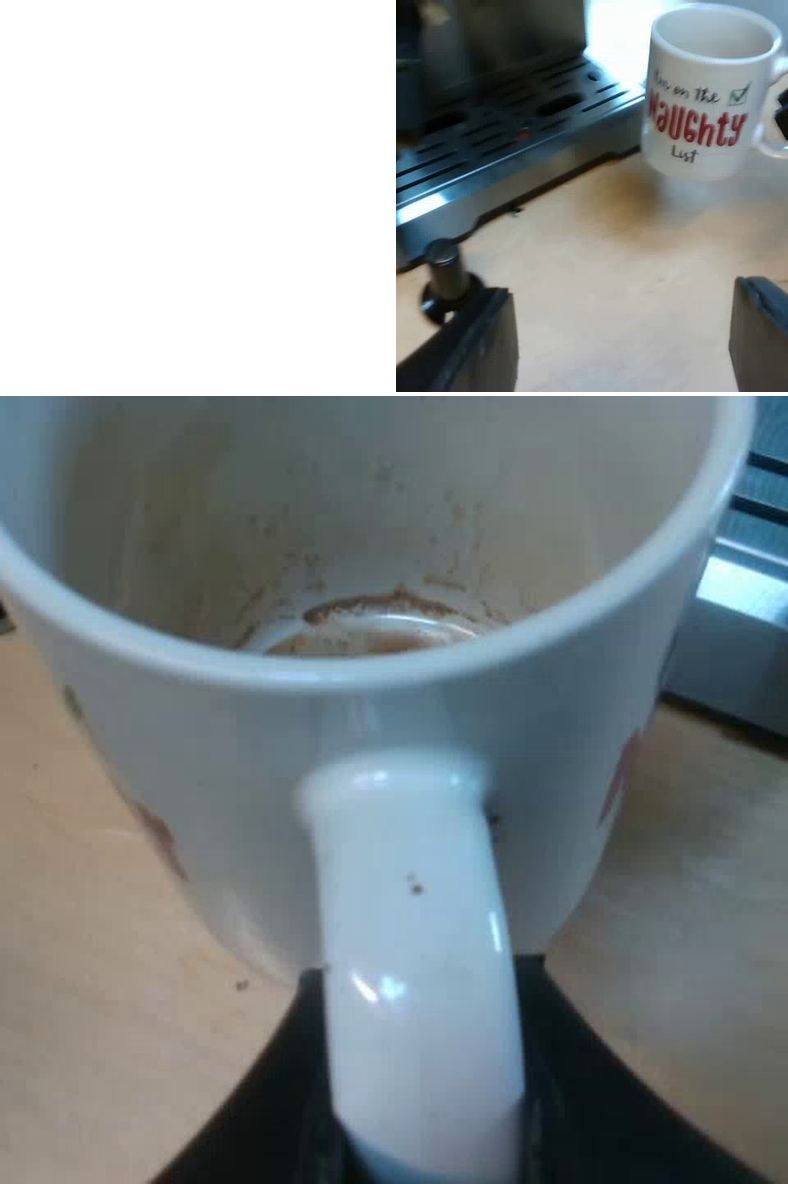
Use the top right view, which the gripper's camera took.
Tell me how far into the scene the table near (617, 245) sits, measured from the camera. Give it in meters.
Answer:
0.440 meters
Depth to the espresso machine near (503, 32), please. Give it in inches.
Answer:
19.1 inches
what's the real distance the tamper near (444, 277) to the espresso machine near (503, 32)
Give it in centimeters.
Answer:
25.7 centimeters
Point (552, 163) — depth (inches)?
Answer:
17.7 inches
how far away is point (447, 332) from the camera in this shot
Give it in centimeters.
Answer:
9.4 centimeters
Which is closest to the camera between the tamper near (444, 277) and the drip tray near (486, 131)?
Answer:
the tamper
